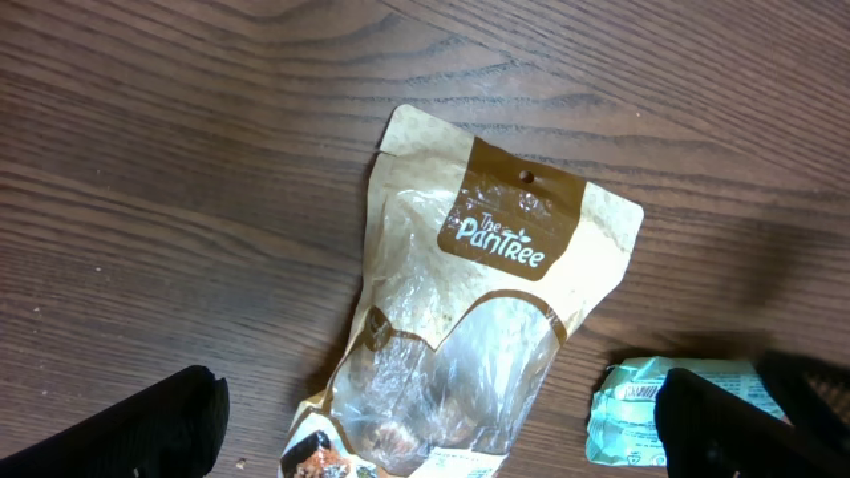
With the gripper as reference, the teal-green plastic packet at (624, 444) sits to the right.
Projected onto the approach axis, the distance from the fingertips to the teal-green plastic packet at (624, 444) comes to 4.6 in.
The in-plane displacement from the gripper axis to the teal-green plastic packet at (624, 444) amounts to 5.0 in to the right and 6.5 in down.
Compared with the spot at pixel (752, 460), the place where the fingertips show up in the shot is higher.
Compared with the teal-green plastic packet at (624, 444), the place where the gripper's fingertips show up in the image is higher.
